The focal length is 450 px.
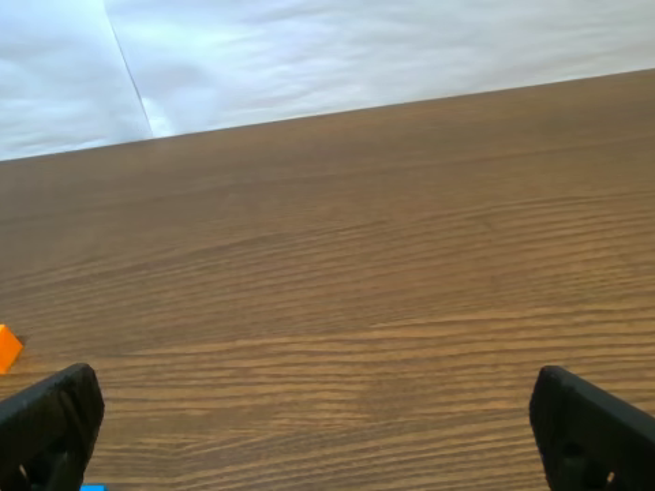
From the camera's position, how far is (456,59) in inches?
22.99

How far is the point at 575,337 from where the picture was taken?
29.3 centimetres

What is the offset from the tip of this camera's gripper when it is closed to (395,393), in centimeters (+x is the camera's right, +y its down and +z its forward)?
(4.4, 5.9, 17.6)

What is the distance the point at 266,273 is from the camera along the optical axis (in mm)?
377

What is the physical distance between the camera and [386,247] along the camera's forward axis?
1.263 feet

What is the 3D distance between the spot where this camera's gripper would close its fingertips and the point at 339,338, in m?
0.217

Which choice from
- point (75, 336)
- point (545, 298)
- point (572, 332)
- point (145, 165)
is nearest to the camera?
point (572, 332)

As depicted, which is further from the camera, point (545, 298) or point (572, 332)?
point (545, 298)

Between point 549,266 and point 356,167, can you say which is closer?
point 549,266

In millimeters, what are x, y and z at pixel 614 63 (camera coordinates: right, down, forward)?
(380, -242, 601)

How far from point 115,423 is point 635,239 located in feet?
1.329

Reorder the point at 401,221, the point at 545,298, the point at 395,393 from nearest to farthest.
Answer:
the point at 395,393 < the point at 545,298 < the point at 401,221

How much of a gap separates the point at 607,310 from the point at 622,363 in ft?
0.145

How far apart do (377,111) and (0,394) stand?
20.19 inches

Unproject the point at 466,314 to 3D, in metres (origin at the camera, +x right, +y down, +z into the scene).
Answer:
(0.098, 0.049, 0.319)

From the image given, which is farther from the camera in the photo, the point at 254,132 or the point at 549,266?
the point at 254,132

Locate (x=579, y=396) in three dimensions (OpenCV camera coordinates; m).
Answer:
(0.046, 0.028, 0.082)

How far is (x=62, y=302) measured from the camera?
0.376 meters

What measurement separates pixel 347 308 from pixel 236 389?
99 millimetres

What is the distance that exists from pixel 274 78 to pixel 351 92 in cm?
10.3

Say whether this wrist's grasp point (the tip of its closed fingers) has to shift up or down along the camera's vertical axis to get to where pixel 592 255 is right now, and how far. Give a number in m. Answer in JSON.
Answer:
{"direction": "up", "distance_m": 0.024}

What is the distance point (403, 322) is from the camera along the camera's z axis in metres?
0.319

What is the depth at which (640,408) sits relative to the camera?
0.251m

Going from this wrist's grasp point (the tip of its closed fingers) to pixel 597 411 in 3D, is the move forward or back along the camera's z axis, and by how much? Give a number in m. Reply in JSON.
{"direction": "back", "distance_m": 0.022}

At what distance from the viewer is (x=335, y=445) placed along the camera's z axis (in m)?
0.252

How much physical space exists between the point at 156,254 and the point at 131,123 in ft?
0.952

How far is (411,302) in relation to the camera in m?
0.334
